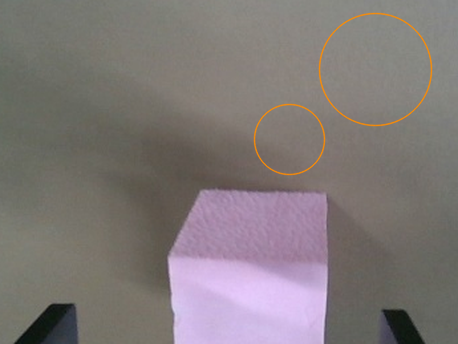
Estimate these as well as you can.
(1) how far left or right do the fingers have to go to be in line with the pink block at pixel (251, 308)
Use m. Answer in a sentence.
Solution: The off-center distance of the pink block at pixel (251, 308) from the gripper centerline is 0.007 m to the right.
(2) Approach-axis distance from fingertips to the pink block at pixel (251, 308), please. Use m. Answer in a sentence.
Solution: Moving straight along its axis, the tool tip reaches the level of the pink block at pixel (251, 308) after 0.024 m.
